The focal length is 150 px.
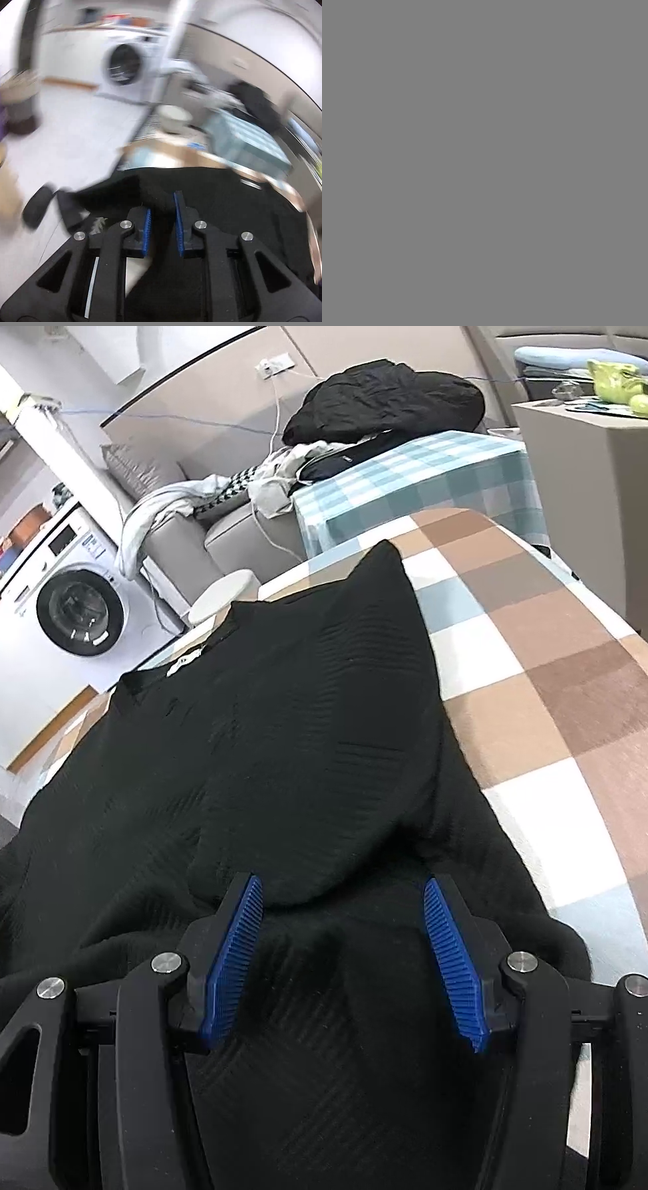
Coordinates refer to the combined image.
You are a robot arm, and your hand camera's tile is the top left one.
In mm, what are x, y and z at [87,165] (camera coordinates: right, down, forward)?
(-579, 39, 1105)

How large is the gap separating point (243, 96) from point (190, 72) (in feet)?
2.465

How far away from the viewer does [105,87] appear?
6.580ft

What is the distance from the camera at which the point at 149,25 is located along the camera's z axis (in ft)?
4.575

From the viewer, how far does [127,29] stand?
4.542ft

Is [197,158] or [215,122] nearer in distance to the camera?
[197,158]

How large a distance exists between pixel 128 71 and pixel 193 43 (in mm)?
1111

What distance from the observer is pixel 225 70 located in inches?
76.27

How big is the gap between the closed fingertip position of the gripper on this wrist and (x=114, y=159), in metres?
1.177

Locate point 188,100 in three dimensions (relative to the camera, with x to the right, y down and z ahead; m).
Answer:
(0.304, -0.666, 1.572)

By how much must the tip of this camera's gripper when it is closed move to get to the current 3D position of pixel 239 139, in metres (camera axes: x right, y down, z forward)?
(0.587, -0.191, 0.896)

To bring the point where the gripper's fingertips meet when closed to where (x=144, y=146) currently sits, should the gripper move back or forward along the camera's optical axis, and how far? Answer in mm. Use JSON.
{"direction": "forward", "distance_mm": 337}

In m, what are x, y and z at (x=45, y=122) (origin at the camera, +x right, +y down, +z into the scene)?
(-1.307, -0.424, 1.324)

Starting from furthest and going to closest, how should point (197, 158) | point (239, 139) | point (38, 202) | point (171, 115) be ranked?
point (171, 115) > point (239, 139) > point (38, 202) > point (197, 158)

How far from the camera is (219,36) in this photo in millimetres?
1647

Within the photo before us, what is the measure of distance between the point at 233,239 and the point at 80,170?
118.3cm

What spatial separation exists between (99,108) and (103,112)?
0.438ft

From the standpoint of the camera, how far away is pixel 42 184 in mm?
838

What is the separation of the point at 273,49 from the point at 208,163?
108.01 inches

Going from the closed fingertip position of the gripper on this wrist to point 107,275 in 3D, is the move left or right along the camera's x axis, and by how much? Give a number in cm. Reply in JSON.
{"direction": "left", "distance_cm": 2.2}

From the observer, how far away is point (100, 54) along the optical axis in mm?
1654

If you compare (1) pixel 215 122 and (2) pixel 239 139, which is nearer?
(2) pixel 239 139

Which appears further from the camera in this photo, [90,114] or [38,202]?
[90,114]

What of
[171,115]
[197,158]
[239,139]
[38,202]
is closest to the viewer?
[197,158]

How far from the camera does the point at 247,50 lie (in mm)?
1660

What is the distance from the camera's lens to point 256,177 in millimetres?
485

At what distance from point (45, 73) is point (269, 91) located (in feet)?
13.419
